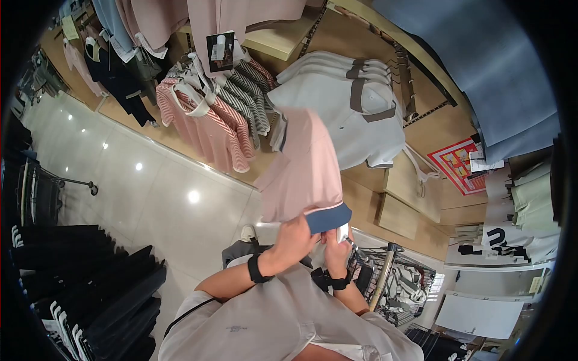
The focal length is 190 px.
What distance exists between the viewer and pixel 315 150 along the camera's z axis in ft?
1.136

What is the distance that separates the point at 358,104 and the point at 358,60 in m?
0.175

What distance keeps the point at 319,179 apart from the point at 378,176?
4.737 ft

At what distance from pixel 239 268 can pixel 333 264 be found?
0.202m

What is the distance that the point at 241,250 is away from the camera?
611 mm

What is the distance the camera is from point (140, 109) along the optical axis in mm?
805

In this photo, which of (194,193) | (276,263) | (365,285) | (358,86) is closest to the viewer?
(276,263)

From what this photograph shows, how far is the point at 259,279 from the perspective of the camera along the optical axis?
340 mm

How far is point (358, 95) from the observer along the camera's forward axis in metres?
0.490

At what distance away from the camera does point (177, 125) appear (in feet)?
2.682

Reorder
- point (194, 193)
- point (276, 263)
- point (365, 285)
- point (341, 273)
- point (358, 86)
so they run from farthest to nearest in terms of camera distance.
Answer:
1. point (194, 193)
2. point (365, 285)
3. point (358, 86)
4. point (341, 273)
5. point (276, 263)

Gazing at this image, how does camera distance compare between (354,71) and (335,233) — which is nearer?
(335,233)

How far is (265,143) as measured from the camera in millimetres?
1394

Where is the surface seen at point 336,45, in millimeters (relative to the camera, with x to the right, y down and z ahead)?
(185, -476, 506)

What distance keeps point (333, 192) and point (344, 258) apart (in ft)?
0.482

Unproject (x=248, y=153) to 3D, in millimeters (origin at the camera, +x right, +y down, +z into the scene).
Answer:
(-148, -110, 741)

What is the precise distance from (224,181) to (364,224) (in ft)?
4.134

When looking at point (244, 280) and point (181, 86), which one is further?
point (181, 86)

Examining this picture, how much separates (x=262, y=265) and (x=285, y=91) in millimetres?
558

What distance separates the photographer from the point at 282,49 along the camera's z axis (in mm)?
318

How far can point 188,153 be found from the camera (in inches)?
48.52

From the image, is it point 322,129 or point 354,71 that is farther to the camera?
point 354,71

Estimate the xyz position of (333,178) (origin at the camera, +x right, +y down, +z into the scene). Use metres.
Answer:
(0.092, -0.003, 0.342)
